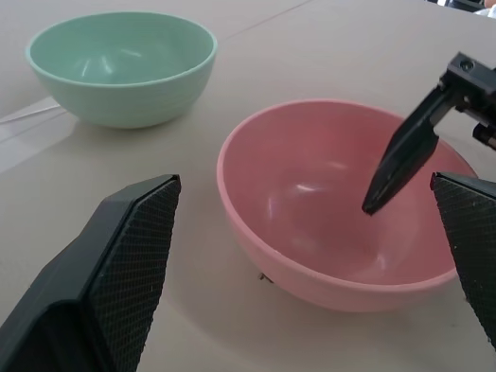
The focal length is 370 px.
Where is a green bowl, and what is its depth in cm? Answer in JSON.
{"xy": [122, 70], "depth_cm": 35.2}
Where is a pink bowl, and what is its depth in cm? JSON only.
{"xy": [296, 165], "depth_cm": 24.8}
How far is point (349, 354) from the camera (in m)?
0.173
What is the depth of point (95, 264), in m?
0.061
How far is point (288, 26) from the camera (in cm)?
51.0
